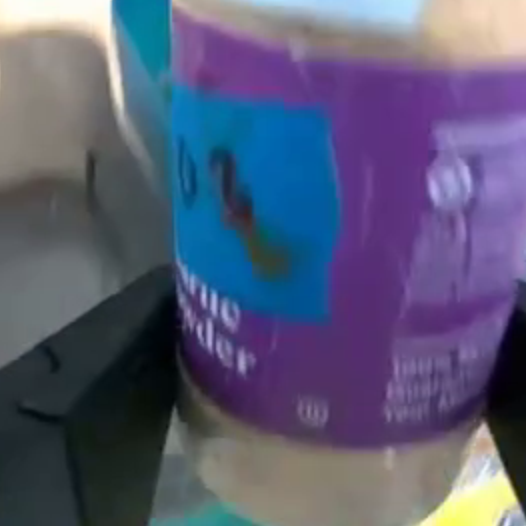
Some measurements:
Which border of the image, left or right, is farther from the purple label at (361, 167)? left
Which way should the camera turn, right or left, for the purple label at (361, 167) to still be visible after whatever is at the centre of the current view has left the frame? right
